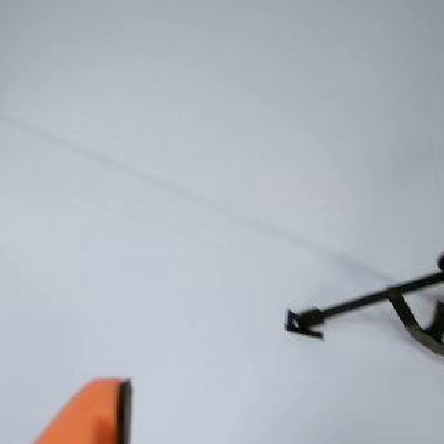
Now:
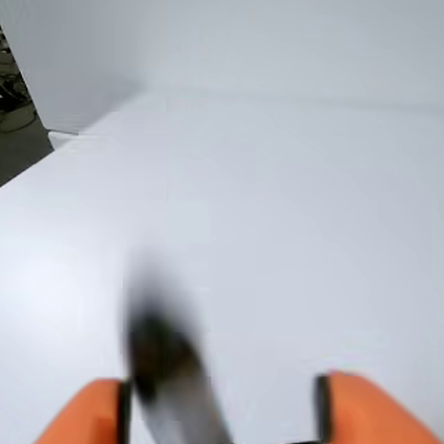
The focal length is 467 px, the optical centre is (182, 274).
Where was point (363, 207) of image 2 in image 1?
[159, 288]
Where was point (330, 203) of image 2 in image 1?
[133, 278]
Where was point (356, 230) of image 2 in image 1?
[148, 309]
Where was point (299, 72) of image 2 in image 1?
[137, 148]
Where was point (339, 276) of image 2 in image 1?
[122, 350]
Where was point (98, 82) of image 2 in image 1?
out of view
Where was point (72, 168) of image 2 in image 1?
out of view
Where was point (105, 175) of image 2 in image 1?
out of view
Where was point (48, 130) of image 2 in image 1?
out of view
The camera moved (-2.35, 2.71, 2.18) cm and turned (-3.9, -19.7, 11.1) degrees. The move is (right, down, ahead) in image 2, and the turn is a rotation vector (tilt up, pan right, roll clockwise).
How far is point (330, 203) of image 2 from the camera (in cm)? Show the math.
Same point in image 1: (133, 278)
Lens distortion: small
With the camera's turn undone = (133, 278) rotated by (3.9, 19.7, -11.1) degrees = (294, 239)
Parallax in x = 294 − 330 = -36 px
Pixels from centre = 294 − 182 = 112 px
Depth = (focal length × move right − pixels from centre × move ahead) / parallax = (467 × (-2.35) − 112 × 2.18) / (-36) = (-1097.45 − 244.16) / (-36) = -1341.61 / (-36) = 37.3 cm
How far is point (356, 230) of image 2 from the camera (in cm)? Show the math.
Same point in image 1: (148, 309)
Lens distortion: small
With the camera's turn undone = (148, 309) rotated by (3.9, 19.7, -11.1) degrees = (315, 268)
Parallax in x = 315 − 356 = -41 px
Pixels from centre = 315 − 182 = 133 px
Depth = (focal length × move right − pixels from centre × move ahead) / parallax = (467 × (-2.35) − 133 × 2.18) / (-41) = (-1097.45 − 289.94) / (-41) = -1387.39 / (-41) = 33.8 cm
